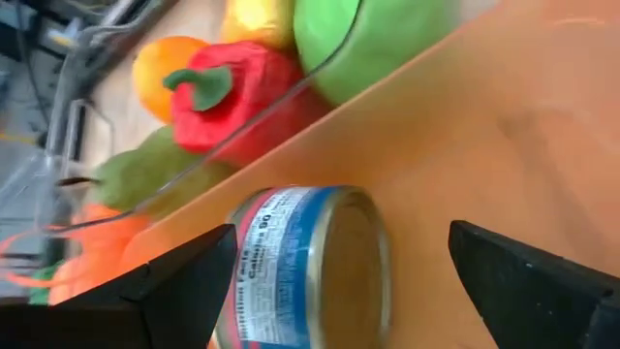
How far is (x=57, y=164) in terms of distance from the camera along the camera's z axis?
1.542ft

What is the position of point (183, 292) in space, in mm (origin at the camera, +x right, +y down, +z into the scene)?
(-30, 26, 72)

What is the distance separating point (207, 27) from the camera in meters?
0.361

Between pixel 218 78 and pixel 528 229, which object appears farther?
pixel 218 78

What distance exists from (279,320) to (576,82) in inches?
6.21

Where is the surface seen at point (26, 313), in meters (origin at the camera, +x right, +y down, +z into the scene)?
(-0.035, 0.017, 0.038)

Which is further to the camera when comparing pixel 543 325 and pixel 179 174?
pixel 179 174

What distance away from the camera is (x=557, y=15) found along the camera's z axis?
14.6 centimetres

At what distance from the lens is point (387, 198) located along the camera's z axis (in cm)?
17.3

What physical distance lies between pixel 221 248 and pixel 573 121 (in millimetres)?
151

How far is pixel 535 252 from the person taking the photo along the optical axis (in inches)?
3.04

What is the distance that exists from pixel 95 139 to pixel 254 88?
0.436 metres

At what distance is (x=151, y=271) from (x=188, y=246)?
0.016m

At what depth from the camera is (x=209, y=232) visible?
0.319ft

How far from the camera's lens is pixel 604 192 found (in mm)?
121

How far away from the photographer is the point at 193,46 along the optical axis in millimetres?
226

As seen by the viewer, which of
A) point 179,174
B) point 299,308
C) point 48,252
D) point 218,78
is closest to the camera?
point 299,308
